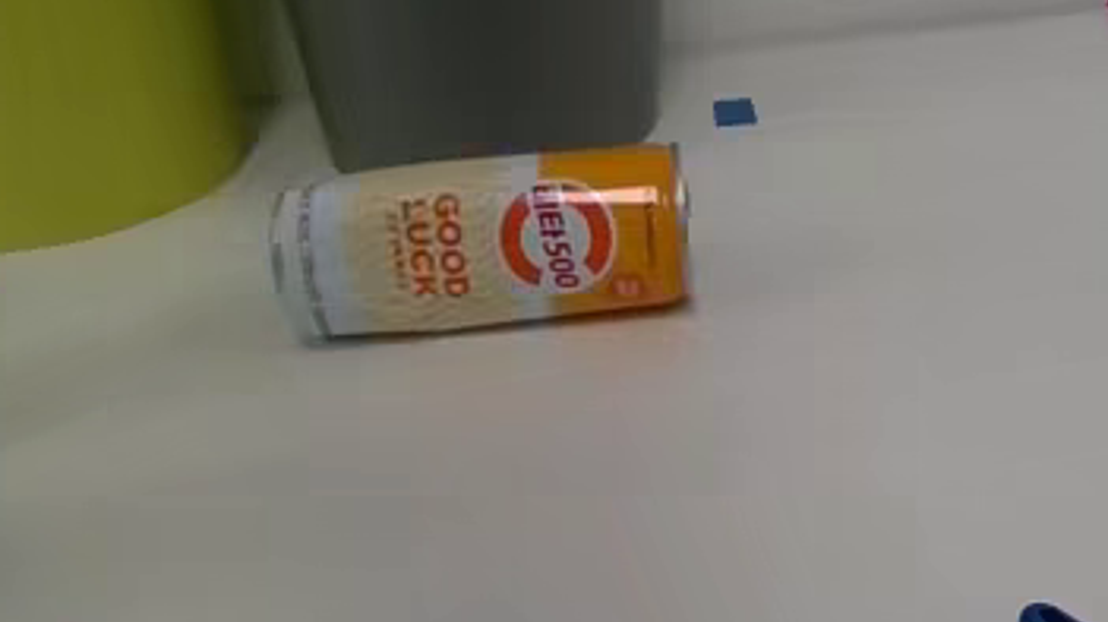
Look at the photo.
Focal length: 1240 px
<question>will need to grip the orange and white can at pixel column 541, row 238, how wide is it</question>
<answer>The span of the orange and white can at pixel column 541, row 238 from edge to edge is 5.4 centimeters.</answer>
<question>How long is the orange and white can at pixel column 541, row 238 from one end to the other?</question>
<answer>The real-world length of the orange and white can at pixel column 541, row 238 comes to approximately 13.2 centimeters.</answer>
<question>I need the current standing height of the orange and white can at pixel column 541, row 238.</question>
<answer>As it sits, the orange and white can at pixel column 541, row 238 is 5.3 centimeters tall.</answer>
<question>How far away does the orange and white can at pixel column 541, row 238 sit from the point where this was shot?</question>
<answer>The z-distance from the camera to the orange and white can at pixel column 541, row 238 is 38.9 centimeters.</answer>
